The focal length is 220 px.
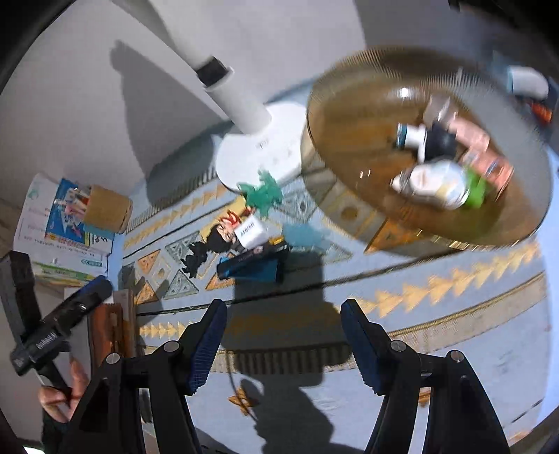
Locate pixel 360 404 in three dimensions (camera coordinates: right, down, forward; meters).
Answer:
(0.076, 0.153, 0.157)

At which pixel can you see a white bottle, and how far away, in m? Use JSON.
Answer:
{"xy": [436, 182], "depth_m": 0.152}

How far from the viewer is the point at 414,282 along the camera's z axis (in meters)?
0.17

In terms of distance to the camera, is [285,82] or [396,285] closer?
[396,285]

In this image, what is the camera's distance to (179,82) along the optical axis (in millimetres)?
227

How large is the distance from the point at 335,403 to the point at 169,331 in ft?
0.82

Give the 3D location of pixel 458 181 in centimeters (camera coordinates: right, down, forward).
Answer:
(15.7, -5.8, 13.6)

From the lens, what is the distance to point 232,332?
0.769 feet

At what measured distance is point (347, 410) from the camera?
16.0 cm

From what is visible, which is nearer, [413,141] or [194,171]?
[413,141]

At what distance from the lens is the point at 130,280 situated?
35.8cm

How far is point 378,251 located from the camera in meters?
0.19

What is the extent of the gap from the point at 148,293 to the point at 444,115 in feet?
1.66

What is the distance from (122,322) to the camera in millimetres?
317

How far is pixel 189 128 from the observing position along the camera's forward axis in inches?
12.72

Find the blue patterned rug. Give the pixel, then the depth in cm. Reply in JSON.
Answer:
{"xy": [454, 314], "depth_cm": 14.3}

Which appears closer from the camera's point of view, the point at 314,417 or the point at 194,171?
the point at 314,417

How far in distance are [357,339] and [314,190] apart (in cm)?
18.1

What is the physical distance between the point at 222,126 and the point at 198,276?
0.856 feet
